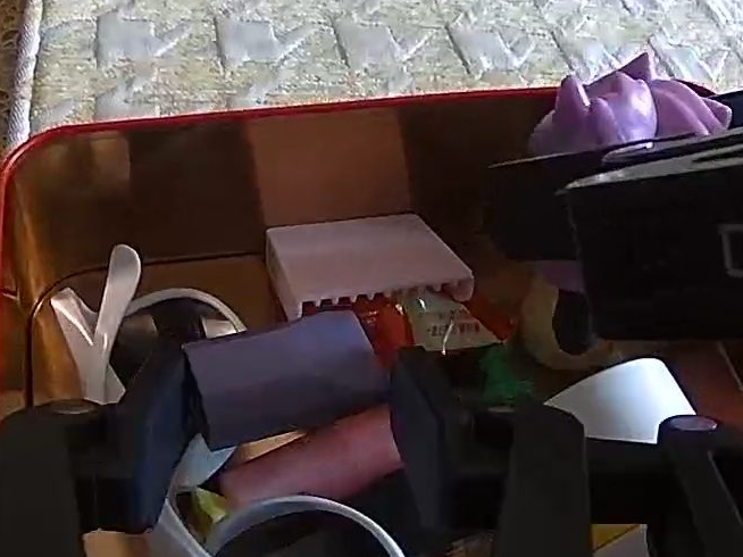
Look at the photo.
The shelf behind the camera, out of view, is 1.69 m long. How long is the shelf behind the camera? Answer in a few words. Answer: 1.69 m
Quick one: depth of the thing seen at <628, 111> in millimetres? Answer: 146
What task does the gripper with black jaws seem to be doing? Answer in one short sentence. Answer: It seems to be picking up or putting down a purple object at a bin of mixed items.
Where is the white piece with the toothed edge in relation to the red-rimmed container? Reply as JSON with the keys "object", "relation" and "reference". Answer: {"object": "white piece with toothed edge", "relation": "in", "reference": "red-rimmed container"}
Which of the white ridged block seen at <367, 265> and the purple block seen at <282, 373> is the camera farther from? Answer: white ridged block
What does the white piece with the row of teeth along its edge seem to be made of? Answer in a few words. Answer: Hard plastic
